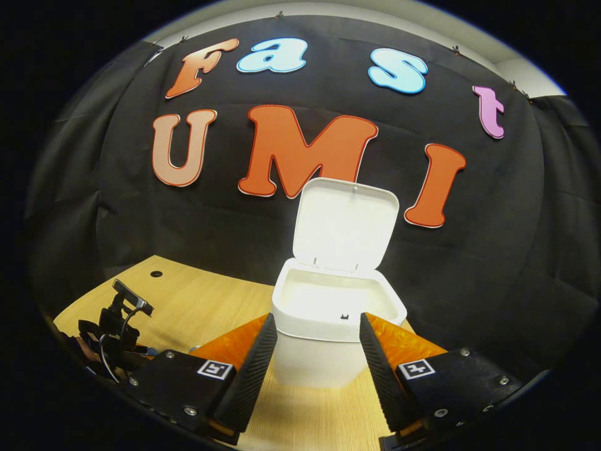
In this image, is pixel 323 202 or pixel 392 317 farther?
pixel 323 202

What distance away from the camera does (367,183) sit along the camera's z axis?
51.0cm

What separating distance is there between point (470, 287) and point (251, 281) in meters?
0.91

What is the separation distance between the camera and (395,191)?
19.96 inches

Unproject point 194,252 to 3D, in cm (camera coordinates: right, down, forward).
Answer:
(-41.8, 11.6, 70.5)

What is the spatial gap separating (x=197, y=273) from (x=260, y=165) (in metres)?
0.54

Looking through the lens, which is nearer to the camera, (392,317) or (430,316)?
(392,317)

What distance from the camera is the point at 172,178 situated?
1.908ft

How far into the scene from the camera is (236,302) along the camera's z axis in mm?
594

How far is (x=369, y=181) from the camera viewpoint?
1.662ft

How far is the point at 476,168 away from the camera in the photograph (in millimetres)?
424

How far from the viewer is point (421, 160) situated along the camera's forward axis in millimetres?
458

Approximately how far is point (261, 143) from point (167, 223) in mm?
508

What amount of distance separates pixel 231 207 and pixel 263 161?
191mm

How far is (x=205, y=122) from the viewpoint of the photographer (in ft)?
1.59

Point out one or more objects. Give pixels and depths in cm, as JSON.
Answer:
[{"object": "bin", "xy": [333, 326], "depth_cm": 20.8}]

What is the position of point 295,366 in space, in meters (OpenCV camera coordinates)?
(-0.014, 0.247, 0.240)

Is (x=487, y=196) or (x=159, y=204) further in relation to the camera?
(x=159, y=204)
